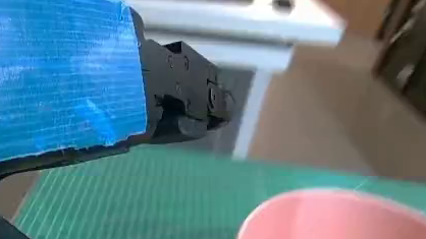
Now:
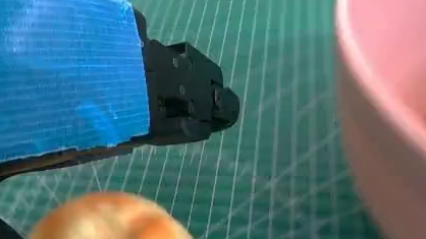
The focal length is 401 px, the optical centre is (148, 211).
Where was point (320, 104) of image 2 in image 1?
out of view
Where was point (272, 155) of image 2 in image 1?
out of view
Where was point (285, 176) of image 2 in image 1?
out of view
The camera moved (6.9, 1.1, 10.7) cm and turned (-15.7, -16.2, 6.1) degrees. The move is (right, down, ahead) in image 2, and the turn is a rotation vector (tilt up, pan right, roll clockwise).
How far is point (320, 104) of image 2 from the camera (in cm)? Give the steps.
Match in image 1: out of view, so can't triangulate
Estimated depth ~ 22.3 cm
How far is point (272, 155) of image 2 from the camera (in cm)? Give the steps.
Match in image 1: out of view, so can't triangulate
Estimated depth ~ 20.8 cm
